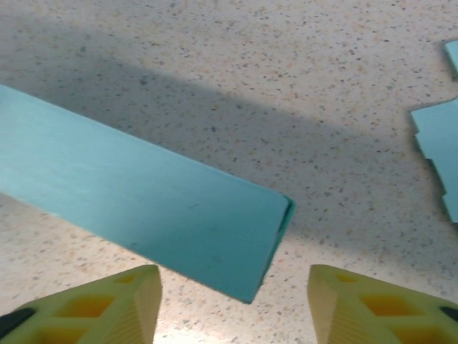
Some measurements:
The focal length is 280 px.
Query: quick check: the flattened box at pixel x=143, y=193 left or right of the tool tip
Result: left
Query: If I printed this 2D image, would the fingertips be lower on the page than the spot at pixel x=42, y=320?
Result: no
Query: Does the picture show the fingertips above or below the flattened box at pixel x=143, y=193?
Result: below
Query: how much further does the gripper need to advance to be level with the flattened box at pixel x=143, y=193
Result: 0.022 metres
